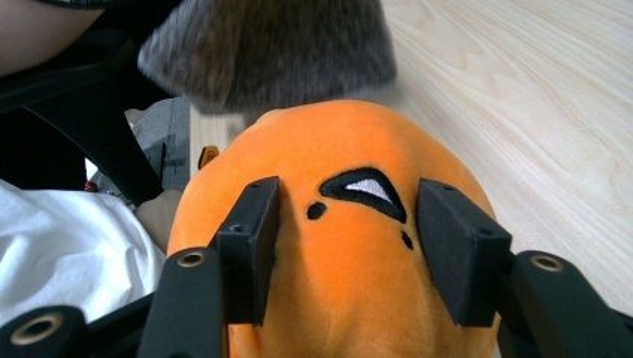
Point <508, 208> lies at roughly 17.7 cm from the camera.
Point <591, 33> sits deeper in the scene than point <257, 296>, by 17.0 cm.
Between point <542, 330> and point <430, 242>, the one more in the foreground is point <542, 330>.
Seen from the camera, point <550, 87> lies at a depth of 22.0 cm.
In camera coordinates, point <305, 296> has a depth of 8.0 cm.
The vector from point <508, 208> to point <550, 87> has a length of 10.5 cm.
